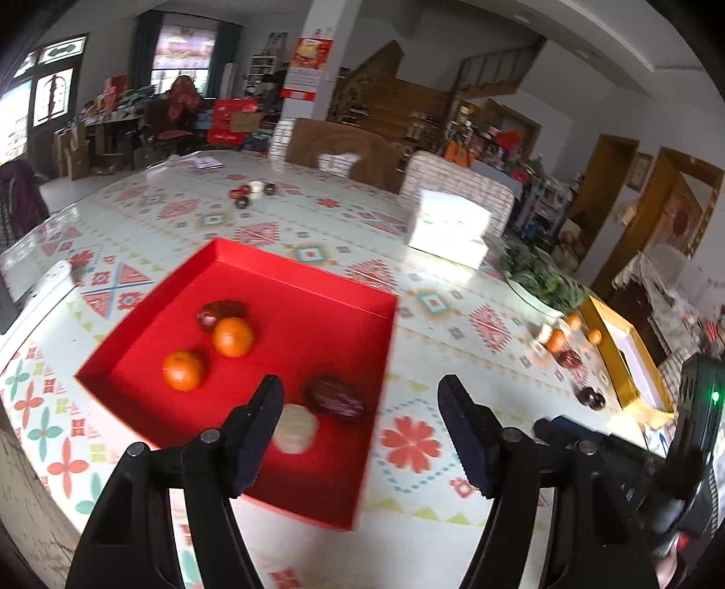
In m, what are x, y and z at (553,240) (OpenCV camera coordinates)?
(2.644, -0.894, 3.119)

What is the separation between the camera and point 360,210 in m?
0.55

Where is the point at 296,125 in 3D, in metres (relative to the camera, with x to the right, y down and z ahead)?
(-0.235, -0.646, 0.828)

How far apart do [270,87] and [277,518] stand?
3.09 metres

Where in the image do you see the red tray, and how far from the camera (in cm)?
(316, 281), 30.5 cm

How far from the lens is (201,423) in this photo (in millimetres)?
171

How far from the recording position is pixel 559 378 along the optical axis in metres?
0.32

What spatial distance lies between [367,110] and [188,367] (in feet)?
13.07

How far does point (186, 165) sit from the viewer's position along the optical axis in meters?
0.58

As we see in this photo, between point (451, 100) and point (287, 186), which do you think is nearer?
point (287, 186)

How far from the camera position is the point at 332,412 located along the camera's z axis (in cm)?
19.5

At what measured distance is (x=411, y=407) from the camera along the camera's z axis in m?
0.24

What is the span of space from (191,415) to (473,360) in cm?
29.5

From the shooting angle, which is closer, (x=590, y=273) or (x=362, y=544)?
(x=362, y=544)

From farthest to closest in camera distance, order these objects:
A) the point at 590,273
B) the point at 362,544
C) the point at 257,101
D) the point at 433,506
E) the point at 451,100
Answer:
the point at 451,100 → the point at 590,273 → the point at 257,101 → the point at 433,506 → the point at 362,544

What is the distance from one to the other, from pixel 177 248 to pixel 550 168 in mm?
5240

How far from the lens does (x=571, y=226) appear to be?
286.3 cm

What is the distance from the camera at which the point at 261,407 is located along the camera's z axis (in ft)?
0.29
